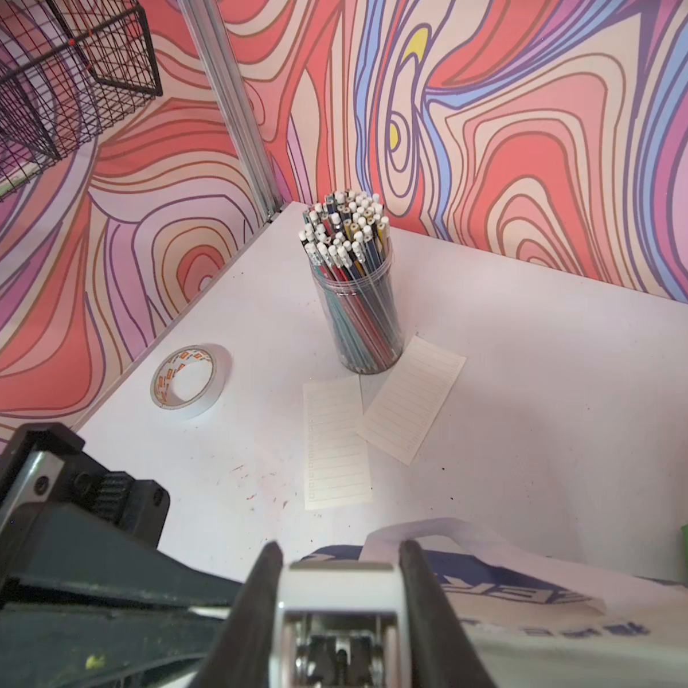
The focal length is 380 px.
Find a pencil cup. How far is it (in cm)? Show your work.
Position in the image: (358, 302)
Endpoints: (326, 317), (393, 301)
Span in pixels = sqrt((393 - 326)**2 + (317 - 301)**2) = 69 px
Actual span ~ 7.4 cm
Depth = focal length * actual span / span in pixels = 380 * 7.4 / 69 = 40.8 cm
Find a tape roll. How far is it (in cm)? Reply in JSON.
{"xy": [190, 378], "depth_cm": 50.6}
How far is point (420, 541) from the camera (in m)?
0.349
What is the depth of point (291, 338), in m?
0.530
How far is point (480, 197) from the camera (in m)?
0.522
